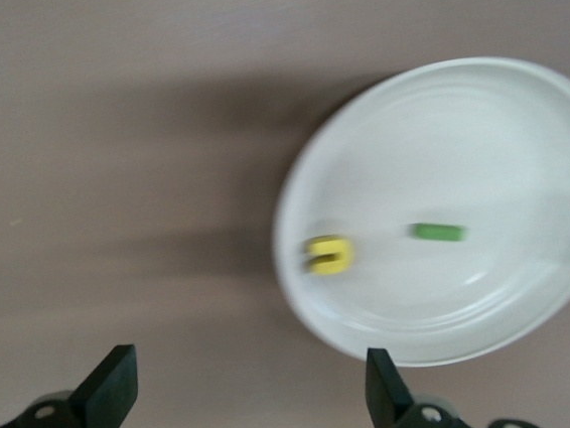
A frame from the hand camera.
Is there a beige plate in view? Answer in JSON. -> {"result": true}
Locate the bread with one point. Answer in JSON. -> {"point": null}
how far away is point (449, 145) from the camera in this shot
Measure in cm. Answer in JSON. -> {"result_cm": 22.7}
